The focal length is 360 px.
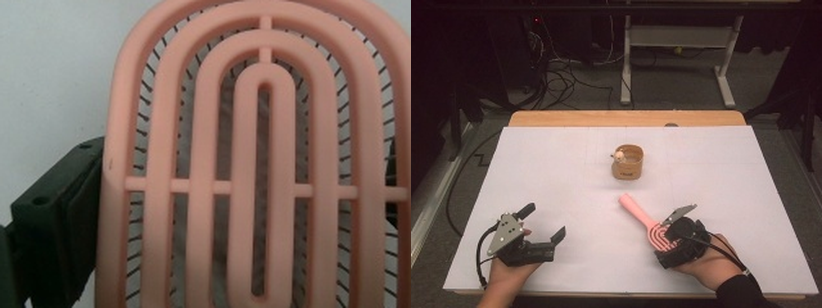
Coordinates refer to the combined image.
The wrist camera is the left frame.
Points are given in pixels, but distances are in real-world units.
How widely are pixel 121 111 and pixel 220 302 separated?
6.0cm

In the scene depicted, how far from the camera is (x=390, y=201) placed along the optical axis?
0.070 m

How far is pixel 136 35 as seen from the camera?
8.0 centimetres

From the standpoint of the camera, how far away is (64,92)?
119 millimetres

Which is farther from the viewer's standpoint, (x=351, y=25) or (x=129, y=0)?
(x=129, y=0)

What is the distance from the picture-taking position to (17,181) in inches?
4.58

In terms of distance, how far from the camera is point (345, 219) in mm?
77

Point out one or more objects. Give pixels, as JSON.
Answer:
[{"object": "brush", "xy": [263, 172]}]

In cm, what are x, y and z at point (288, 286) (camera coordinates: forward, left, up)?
(7.1, -1.7, -2.7)

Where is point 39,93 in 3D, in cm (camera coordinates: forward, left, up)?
(11.9, 5.4, 2.0)

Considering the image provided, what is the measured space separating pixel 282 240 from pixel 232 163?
19mm

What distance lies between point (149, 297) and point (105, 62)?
7.9 cm

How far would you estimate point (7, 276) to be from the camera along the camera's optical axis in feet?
0.180

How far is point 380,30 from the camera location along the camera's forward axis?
75 millimetres

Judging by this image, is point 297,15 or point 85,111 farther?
point 85,111

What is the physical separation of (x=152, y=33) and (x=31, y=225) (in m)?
0.047

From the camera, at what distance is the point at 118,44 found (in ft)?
0.393

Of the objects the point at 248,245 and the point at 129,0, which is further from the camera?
the point at 129,0
